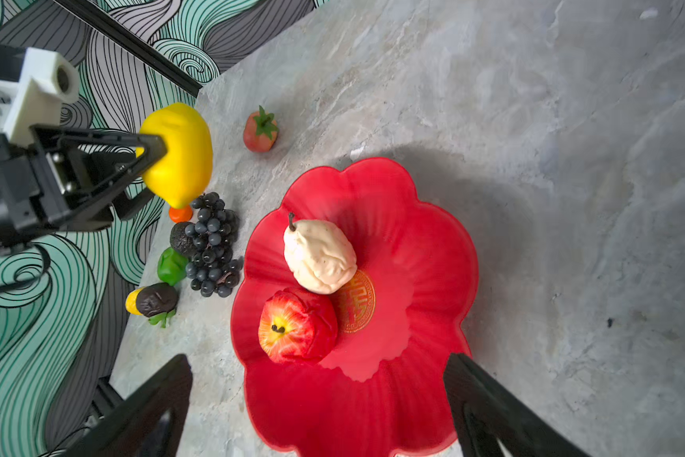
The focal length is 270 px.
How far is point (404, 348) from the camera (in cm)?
22.9
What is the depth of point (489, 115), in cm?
25.0
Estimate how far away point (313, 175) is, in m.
0.30
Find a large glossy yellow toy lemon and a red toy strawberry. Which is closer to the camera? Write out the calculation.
Large glossy yellow toy lemon: pixel (181, 152), depth ≈ 22.7 cm
Red toy strawberry: pixel (260, 130), depth ≈ 42.0 cm
Comparison: 22.7 < 42.0
Answer: large glossy yellow toy lemon
